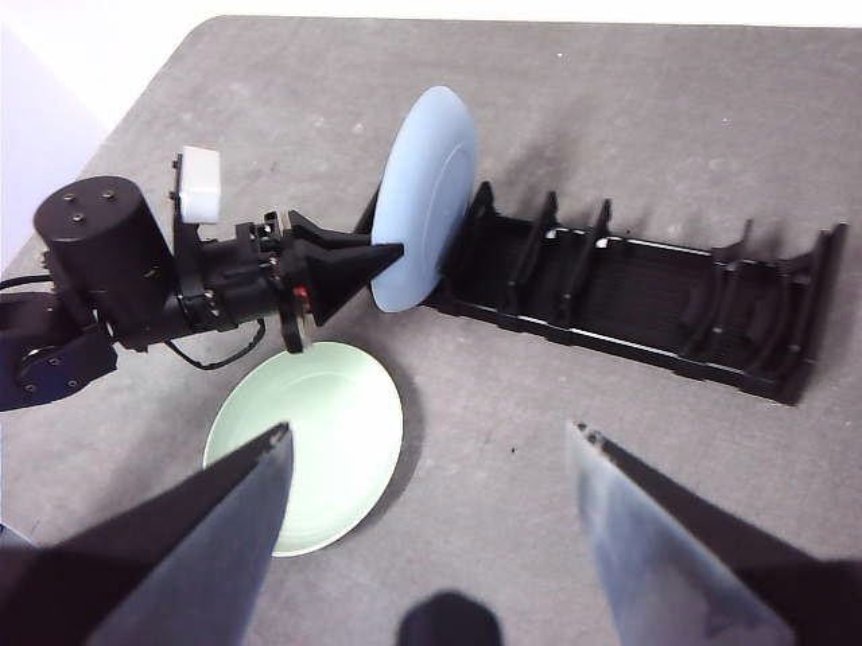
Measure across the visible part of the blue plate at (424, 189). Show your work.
Actual span ≈ 19.1 cm
Opposite edges: (384, 312), (456, 96)
Span in pixels = sqrt((456 - 384)^2 + (312 - 96)^2) = 228 px
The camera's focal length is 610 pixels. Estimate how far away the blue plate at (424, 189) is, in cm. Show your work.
Distance from the camera = focal length * actual span / span in pixels = 610 * 19.1 / 228 = 51.1 cm
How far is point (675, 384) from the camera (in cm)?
50.8
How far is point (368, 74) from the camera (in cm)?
82.3
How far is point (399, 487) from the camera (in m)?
0.54
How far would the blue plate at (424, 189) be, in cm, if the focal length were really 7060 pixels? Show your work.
Distance from the camera = focal length * actual span / span in pixels = 7060 * 19.1 / 228 = 591.4 cm
